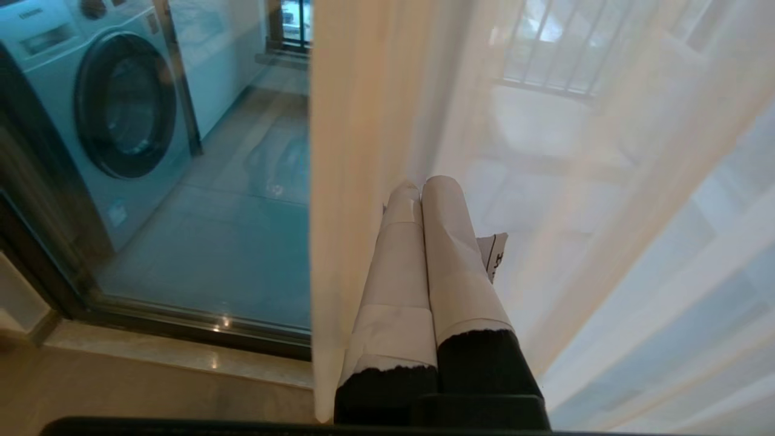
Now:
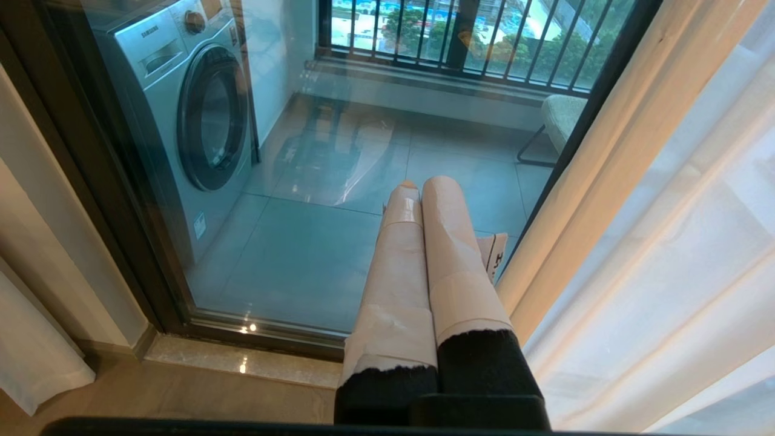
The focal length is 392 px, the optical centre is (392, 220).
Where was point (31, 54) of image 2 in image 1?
out of view
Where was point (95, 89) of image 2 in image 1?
out of view
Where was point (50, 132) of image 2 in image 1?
out of view
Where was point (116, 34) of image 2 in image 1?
out of view
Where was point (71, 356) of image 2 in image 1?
out of view
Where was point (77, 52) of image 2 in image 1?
out of view
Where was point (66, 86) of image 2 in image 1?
out of view
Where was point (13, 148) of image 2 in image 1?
out of view
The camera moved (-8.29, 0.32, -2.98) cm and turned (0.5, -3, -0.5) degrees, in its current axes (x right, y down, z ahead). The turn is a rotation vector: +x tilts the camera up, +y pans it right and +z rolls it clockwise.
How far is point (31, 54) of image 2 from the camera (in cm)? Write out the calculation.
Match in image 1: out of view, so can't triangulate
Estimated depth ≈ 58.0 cm
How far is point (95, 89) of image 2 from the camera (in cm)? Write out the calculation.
Match in image 1: out of view, so can't triangulate
Estimated depth ≈ 64.2 cm
